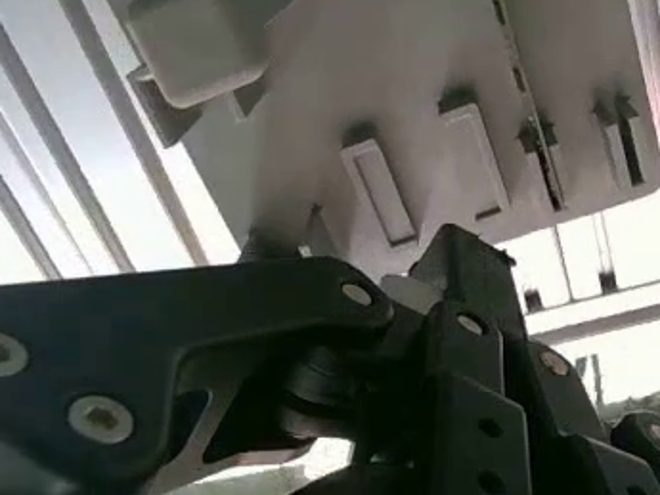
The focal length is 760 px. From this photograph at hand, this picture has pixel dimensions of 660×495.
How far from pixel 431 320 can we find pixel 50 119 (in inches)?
11.89

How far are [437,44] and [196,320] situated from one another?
0.856ft

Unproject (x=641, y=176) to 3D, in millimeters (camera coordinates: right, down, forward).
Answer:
(137, -31, 323)

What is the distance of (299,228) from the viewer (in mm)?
377

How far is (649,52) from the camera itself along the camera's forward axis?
0.327 m

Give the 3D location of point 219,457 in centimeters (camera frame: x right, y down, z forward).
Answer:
(-1.5, 2.9, 10.6)

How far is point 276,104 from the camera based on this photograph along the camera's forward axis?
13.83 inches

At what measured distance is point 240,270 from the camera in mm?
110

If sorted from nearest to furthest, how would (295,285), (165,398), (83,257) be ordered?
(165,398)
(295,285)
(83,257)

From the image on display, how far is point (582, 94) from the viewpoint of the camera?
33.1cm

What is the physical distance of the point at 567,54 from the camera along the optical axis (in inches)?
12.80

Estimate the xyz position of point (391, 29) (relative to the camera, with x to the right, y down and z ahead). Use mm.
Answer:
(27, -93, 331)

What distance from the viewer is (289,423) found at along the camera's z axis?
11.0cm

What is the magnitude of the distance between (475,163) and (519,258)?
0.213ft

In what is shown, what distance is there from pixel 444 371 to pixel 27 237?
1.140 ft

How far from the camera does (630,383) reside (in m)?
1.367

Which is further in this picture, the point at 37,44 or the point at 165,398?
the point at 37,44

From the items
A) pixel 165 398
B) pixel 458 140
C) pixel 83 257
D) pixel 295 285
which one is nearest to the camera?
pixel 165 398

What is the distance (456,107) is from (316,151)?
2.70 inches

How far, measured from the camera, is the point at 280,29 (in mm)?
336

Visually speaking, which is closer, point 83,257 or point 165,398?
point 165,398

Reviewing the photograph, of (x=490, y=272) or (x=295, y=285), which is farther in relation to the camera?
(x=490, y=272)

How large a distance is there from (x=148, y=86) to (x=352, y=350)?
0.771 feet
